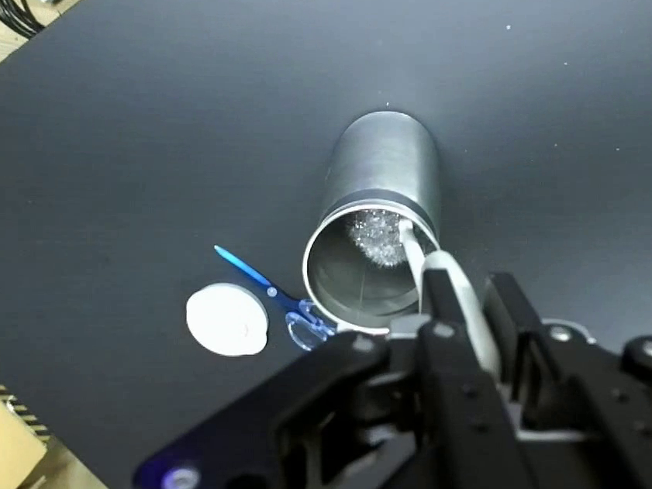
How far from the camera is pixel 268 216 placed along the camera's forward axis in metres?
0.583

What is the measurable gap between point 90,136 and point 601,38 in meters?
0.480

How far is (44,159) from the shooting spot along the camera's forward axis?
59.0 cm

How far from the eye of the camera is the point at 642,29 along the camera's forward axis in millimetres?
465

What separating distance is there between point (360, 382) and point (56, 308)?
63.7 cm

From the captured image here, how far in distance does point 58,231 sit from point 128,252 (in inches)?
2.97

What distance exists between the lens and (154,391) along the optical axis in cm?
70.2

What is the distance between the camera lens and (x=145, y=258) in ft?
2.045

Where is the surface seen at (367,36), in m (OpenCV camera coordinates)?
(0.036, -0.182, 0.497)

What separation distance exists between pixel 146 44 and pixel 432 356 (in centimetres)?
49.4

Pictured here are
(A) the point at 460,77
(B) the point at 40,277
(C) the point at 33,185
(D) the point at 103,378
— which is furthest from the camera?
(D) the point at 103,378

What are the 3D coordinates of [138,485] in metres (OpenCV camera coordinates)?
(-0.026, 0.034, 0.083)

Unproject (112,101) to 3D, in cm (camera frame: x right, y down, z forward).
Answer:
(-20.0, -13.5, 55.3)

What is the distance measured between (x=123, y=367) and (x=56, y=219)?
192 millimetres

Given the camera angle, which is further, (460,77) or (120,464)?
(120,464)

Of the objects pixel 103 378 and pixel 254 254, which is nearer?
pixel 254 254

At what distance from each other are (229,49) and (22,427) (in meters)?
1.460

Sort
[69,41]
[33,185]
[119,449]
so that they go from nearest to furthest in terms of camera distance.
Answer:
[69,41] → [33,185] → [119,449]

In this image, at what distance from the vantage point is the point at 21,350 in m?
0.701

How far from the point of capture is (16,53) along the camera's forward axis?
0.551 meters

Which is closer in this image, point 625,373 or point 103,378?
point 625,373

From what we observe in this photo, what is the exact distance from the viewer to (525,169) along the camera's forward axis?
529mm

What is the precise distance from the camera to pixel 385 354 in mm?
119
